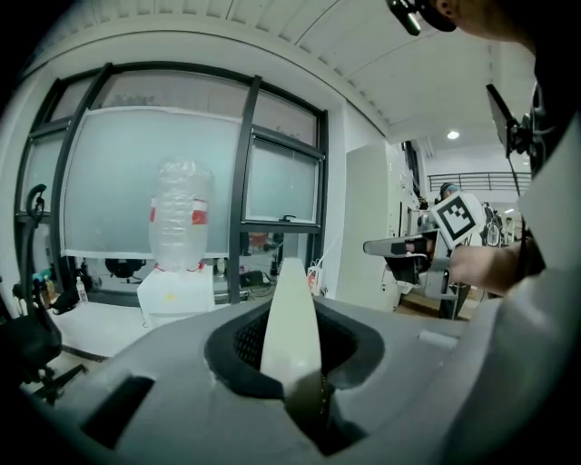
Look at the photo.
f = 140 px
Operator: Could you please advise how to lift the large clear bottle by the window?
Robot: Support it firmly with both hands
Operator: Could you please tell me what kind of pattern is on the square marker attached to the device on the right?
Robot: A black and white blocky pattern
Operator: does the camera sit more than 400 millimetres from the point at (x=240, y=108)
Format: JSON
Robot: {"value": true}
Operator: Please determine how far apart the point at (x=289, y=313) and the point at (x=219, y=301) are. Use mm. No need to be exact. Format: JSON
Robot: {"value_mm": 1226}
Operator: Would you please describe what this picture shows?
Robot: A wide-angle indoor view shows a grey gripper in the foreground, a large clear bottle on a white stand by dark-framed windows, and a person on the right holding a device with a square marker.
